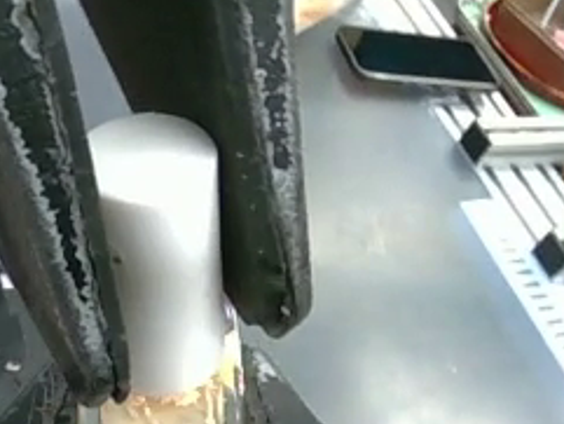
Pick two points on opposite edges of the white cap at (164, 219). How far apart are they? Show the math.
Actual size ≈ 3.2 cm
Edge pixels: (147, 115), (194, 388)
Apparent size = √((194 - 147)² + (388 - 115)²) = 277 px
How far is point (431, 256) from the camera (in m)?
0.70
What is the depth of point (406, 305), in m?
0.65
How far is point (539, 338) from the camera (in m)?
0.67
